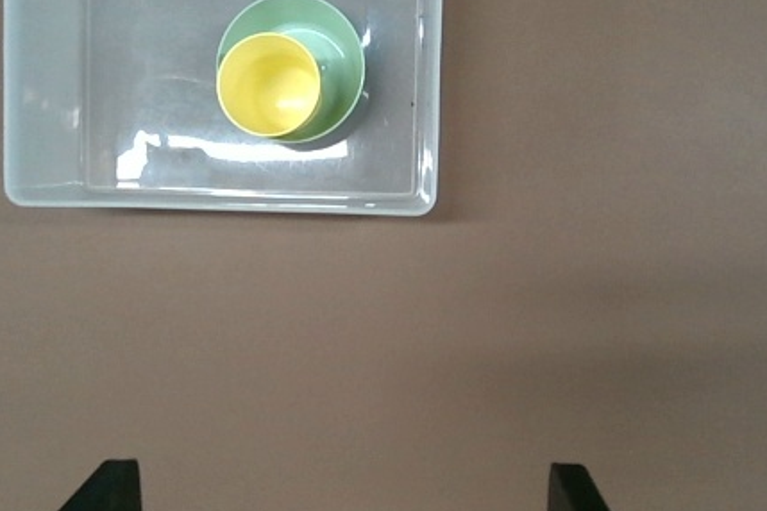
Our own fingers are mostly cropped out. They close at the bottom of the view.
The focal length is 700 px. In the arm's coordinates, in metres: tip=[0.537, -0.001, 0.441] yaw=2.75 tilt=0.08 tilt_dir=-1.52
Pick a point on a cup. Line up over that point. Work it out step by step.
Cup: pixel (270, 86)
Spot straight below the gripper: (396, 307)
Offset right in the image ≈ -0.090 m
Offset up in the image ≈ 0.178 m
Image right, in the arm's axes = (cos(yaw), sin(yaw)) = (cos(2.75), sin(2.75)) = (-0.924, 0.382)
Image up, in the arm's axes = (-sin(yaw), cos(yaw)) = (-0.382, -0.924)
Move = offset right × image right + offset up × image up = -0.090 × (-0.924, 0.382) + 0.178 × (-0.382, -0.924) = (0.015, -0.199) m
Goal = tip + move = (0.537, -0.001) + (0.015, -0.199) = (0.552, -0.200) m
Distance to move = √(0.015² + (-0.199)²) = 0.200 m
Lined up already (within 0.02 m)? 0.200 ≥ 0.02, so no
